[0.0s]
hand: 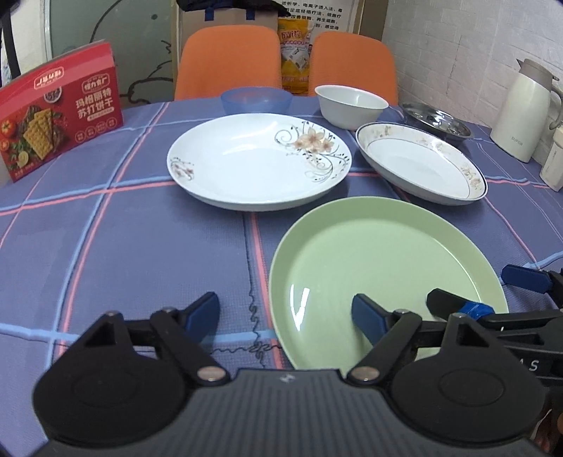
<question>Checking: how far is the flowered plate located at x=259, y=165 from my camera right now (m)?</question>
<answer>0.265 meters.</answer>
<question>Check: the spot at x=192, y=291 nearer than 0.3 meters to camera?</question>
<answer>Yes.</answer>
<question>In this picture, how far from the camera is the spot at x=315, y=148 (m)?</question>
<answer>0.282 meters.</answer>
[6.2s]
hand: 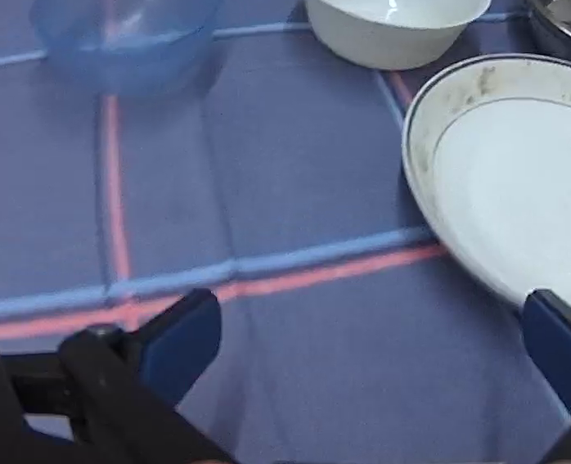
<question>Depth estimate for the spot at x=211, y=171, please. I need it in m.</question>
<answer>0.273 meters.</answer>
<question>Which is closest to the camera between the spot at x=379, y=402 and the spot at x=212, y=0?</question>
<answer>The spot at x=379, y=402.</answer>
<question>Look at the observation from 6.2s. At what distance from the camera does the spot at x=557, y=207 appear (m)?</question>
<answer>0.276 meters.</answer>
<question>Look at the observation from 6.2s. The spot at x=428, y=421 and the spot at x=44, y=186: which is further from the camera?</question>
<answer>The spot at x=44, y=186.</answer>
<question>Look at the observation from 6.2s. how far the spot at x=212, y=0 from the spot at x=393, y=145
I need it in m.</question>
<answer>0.120 meters.</answer>
